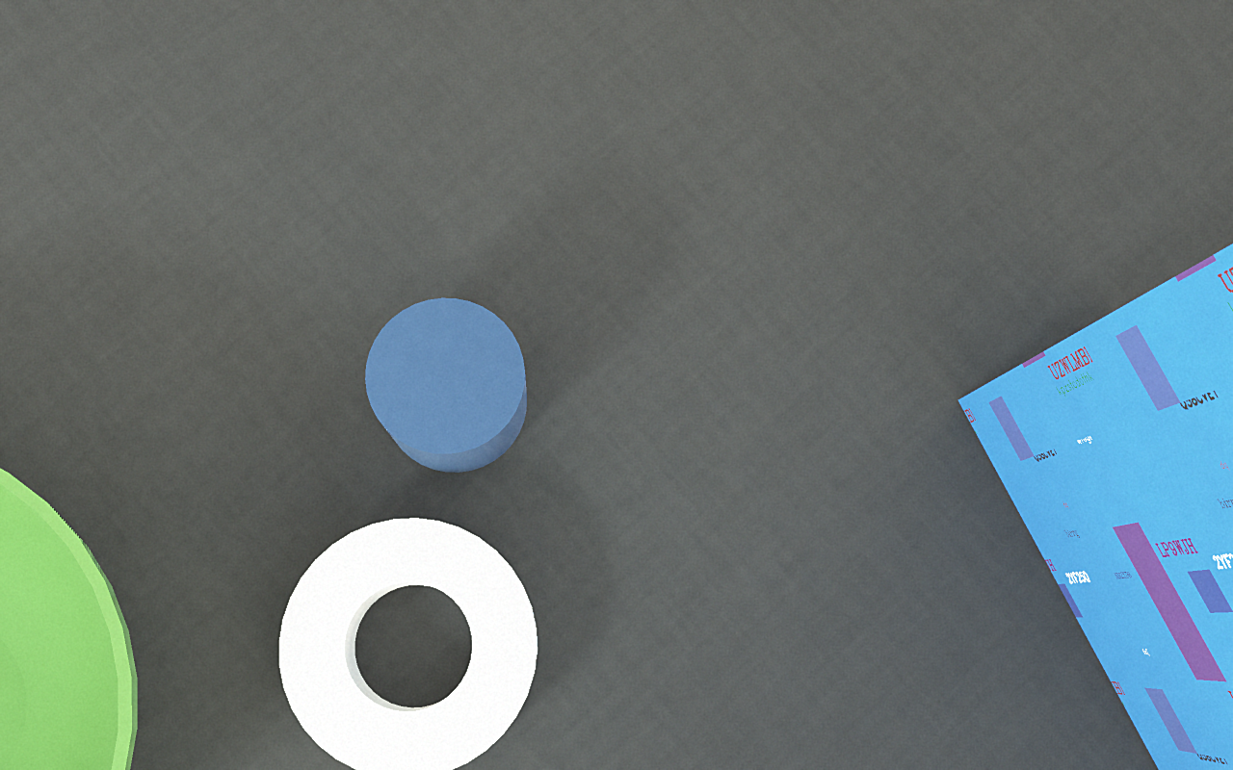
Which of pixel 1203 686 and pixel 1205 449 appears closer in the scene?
pixel 1205 449

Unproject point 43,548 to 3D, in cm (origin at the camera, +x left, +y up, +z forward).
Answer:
(14.2, -4.1, 34.2)

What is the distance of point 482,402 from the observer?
0.338 meters

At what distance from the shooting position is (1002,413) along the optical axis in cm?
35.8

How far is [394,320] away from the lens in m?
0.341

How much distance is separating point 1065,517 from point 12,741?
0.274m

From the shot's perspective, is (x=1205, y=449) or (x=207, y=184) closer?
(x=1205, y=449)

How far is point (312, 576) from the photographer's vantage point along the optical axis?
1.143 ft

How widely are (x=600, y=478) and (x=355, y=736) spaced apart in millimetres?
93

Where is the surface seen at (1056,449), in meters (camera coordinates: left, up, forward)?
(-0.107, -0.016, 0.336)

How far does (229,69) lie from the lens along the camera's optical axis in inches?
15.39

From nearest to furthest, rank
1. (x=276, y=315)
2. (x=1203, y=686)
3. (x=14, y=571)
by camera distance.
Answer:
(x=1203, y=686) → (x=14, y=571) → (x=276, y=315)

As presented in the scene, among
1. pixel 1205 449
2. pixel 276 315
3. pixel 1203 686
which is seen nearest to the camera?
pixel 1205 449

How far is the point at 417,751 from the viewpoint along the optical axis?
0.342 m

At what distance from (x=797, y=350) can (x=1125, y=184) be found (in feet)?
0.358

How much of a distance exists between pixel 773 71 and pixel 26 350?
0.222 meters

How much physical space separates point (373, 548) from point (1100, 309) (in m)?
0.213

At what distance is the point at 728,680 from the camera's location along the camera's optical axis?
1.206 feet

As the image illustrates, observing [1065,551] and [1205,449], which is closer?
[1205,449]

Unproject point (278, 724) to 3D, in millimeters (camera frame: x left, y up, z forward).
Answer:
(88, -89, 360)

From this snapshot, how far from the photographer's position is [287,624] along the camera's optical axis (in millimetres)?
346

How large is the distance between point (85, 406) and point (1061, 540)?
262 mm

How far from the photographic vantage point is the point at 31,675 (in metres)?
0.355
